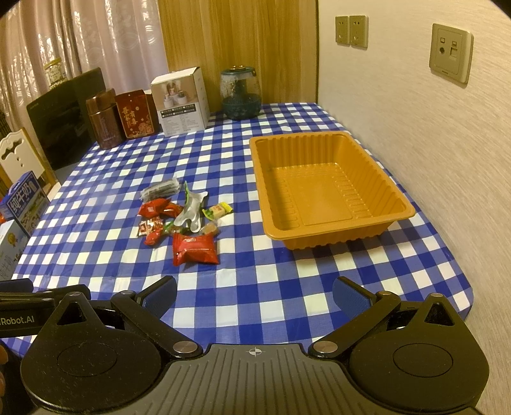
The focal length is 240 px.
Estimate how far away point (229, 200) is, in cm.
43.7
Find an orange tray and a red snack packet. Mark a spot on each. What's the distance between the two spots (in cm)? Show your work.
Orange tray: at (322, 191), depth ≈ 43.3 cm
Red snack packet: at (197, 248), depth ≈ 32.7 cm
Offset in the image plane ≈ 22.6 cm
Depth offset = 43.3 − 32.7 = 10.6 cm
Total distance = √(offset in the image plane² + depth offset²) = √(22.6² + 10.6²) = 25.0 cm
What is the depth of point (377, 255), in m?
0.319
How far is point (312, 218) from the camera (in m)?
0.384
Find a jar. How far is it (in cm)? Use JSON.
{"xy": [240, 91], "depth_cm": 64.6}
